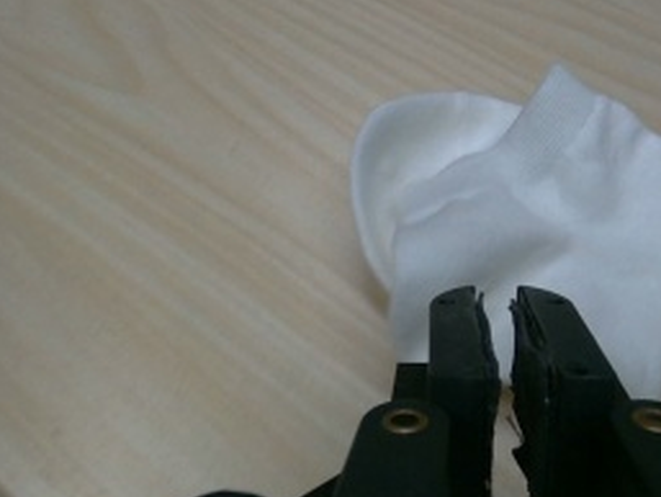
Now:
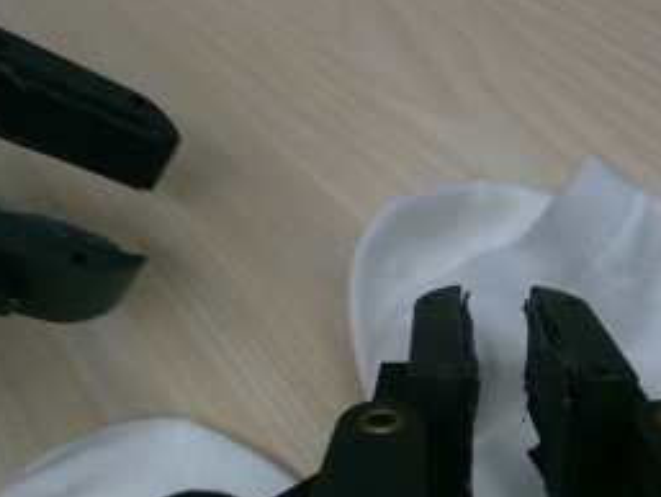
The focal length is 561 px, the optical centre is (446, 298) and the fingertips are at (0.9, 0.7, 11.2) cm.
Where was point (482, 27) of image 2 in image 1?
[172, 2]
